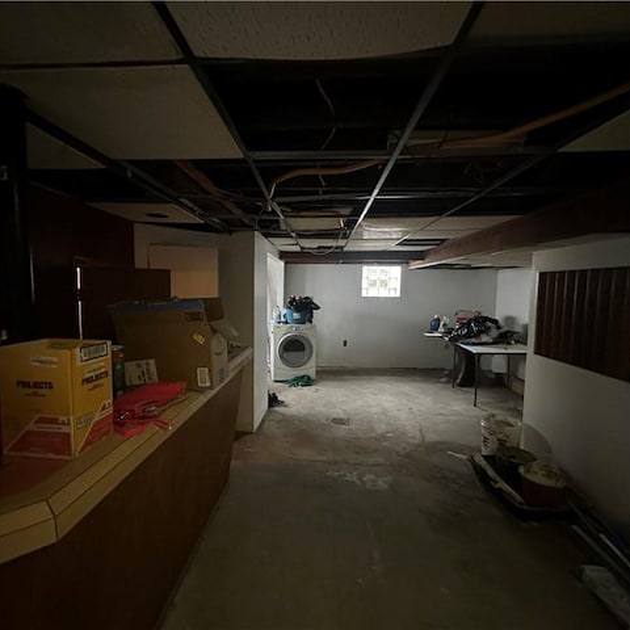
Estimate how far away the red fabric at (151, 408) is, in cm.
136.9
